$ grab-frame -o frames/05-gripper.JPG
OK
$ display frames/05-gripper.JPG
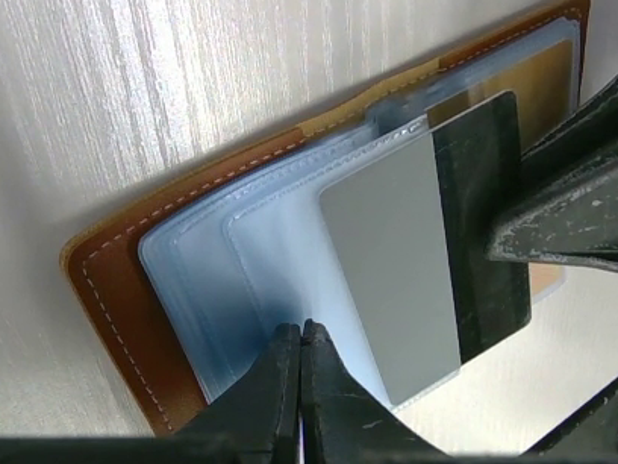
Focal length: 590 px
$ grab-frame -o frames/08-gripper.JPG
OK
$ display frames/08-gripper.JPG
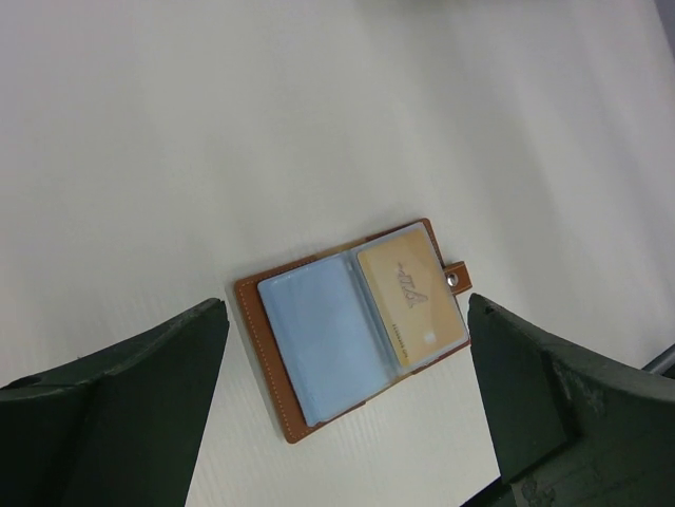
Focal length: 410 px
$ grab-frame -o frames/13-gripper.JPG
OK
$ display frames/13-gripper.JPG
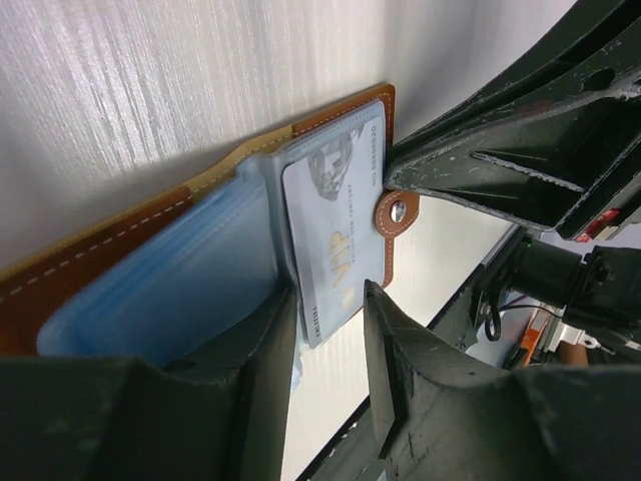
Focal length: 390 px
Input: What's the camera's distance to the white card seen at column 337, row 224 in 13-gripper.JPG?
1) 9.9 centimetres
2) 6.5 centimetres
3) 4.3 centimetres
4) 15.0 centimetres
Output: 4)
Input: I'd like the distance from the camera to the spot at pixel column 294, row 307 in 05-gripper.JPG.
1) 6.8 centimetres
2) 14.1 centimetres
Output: 2)
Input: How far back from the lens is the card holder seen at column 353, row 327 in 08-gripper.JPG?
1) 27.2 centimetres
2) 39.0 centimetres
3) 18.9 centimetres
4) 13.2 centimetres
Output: 1)
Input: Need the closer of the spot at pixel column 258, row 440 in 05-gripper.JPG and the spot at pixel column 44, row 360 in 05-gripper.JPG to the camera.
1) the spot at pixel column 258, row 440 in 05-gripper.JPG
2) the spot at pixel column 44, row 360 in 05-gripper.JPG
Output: 1)
